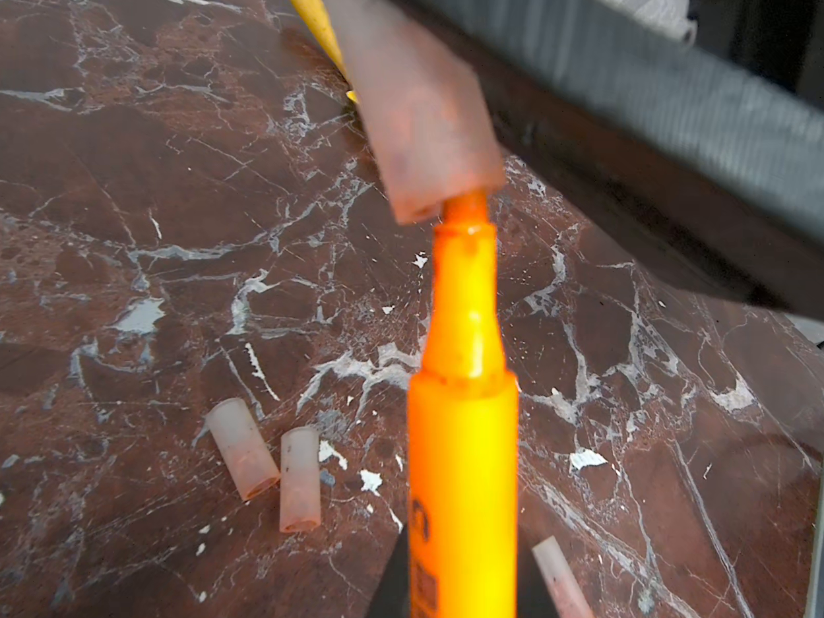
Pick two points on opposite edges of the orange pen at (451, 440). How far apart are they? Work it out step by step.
Real size ≈ 1.4 cm
Edges: (409, 440), (517, 440)
Size in pixels = 517 - 409 = 108 px
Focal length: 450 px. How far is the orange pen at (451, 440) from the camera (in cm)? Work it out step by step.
Depth = focal length · real size / size in pixels = 450 · 1.4 / 108 = 5.8 cm
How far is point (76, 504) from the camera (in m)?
0.15
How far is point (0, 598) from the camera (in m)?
0.13
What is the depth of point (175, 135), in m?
0.27
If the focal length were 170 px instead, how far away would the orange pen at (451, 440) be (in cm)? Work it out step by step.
Depth = focal length · real size / size in pixels = 170 · 1.4 / 108 = 2.2 cm
